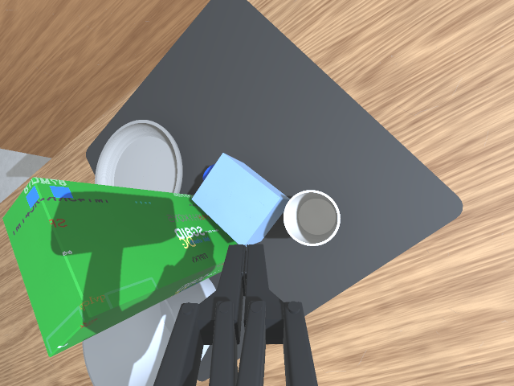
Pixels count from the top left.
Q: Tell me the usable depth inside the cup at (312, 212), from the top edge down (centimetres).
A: 5.2cm.
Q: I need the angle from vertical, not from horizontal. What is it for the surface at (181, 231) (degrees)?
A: 0 degrees.
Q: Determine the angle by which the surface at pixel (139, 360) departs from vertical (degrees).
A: 10 degrees.
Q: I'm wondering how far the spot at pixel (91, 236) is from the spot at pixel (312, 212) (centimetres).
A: 19.7cm.
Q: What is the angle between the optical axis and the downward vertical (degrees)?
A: 21 degrees.
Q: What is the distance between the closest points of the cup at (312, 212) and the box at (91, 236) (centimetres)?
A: 7.6cm.
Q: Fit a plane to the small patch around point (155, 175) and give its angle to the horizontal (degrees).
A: 0 degrees.
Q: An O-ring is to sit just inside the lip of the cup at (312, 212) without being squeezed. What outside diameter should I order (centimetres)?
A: 4.5cm.
